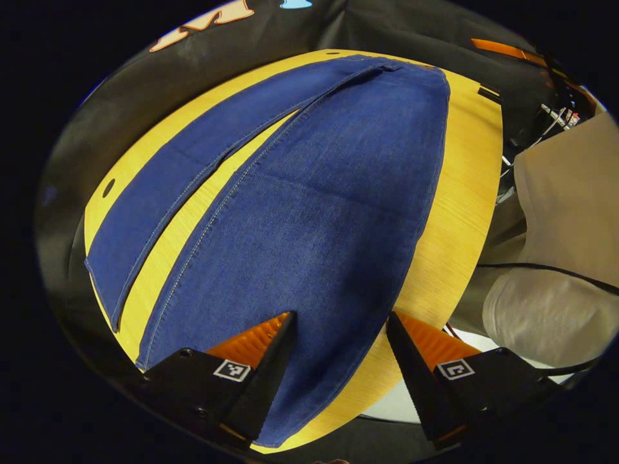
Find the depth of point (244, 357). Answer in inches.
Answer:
3.4
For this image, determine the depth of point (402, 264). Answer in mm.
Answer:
150
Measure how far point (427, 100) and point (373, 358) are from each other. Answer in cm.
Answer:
39.6
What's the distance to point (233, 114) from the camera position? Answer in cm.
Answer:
29.1
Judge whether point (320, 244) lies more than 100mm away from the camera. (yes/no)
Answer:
yes
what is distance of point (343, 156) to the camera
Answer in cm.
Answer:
20.0
